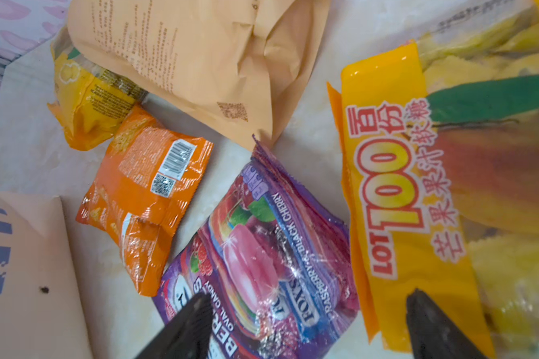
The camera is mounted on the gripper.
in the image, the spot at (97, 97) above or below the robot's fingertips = above
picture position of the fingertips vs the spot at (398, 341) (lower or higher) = higher
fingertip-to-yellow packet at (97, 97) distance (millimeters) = 292
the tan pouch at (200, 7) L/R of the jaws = left
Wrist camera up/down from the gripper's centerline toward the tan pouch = up
